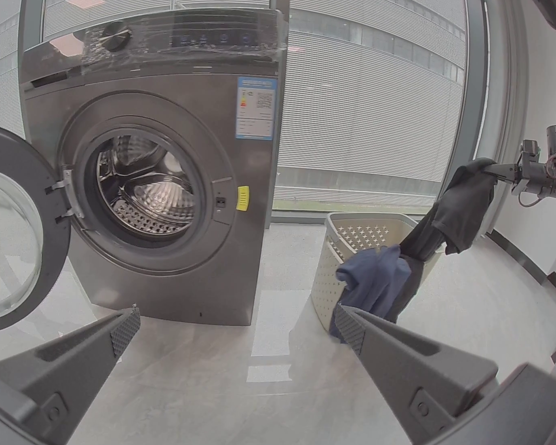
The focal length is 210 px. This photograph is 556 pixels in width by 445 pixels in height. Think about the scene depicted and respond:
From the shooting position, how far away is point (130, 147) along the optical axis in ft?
1.913

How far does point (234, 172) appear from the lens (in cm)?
39.6

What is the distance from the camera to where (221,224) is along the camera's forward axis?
45.6cm

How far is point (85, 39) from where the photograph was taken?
0.195m

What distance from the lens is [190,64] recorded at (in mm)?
276

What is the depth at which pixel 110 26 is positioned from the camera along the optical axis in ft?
0.636

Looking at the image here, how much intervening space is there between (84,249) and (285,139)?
1089 millimetres

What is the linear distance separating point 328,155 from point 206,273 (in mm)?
1041

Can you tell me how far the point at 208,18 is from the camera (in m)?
0.241

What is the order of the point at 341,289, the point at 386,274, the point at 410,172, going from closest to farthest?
the point at 386,274 < the point at 341,289 < the point at 410,172

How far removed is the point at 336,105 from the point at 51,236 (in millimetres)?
1377

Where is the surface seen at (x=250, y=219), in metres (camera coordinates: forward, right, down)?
(0.453, -0.059, -0.007)

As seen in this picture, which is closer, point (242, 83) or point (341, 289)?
point (242, 83)

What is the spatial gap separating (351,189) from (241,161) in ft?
3.857

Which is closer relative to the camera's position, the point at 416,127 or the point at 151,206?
the point at 151,206

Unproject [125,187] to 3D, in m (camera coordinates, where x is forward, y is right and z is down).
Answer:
(0.649, -0.574, -0.128)

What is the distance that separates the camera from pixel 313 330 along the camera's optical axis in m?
0.718
